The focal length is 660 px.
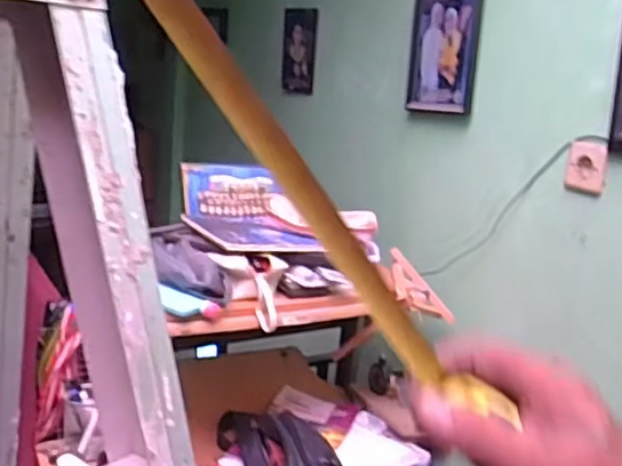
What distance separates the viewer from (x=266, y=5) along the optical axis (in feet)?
7.444

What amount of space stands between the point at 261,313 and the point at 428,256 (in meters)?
0.490

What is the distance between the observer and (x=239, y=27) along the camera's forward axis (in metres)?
2.560

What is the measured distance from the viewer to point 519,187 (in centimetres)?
121.6

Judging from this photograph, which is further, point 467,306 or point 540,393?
point 467,306

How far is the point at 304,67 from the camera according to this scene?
2.050 meters

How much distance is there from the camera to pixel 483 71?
1309 mm

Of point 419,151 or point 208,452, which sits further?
point 419,151

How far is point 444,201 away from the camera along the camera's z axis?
1.413m

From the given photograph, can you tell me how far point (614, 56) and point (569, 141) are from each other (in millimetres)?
157

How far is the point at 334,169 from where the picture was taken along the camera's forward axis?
1.840 m

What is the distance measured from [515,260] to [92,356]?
918mm

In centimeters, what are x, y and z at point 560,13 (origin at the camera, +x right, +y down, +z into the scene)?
(43.8, -38.6, 111.8)

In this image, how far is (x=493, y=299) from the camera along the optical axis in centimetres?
130.2

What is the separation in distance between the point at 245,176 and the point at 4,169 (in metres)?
0.865

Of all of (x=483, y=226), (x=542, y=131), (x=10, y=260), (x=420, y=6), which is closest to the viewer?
(x=10, y=260)

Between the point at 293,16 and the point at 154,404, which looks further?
the point at 293,16

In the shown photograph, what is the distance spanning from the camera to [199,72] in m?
0.271

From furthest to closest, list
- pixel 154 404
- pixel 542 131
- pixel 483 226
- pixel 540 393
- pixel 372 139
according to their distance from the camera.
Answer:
pixel 372 139 → pixel 483 226 → pixel 542 131 → pixel 154 404 → pixel 540 393

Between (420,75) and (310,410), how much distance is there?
79.4 cm

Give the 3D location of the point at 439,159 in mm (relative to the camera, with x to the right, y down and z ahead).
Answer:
(287, -164, 1436)

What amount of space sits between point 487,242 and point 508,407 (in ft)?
3.245

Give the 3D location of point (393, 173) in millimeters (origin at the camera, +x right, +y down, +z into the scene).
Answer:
(203, -146, 1579)
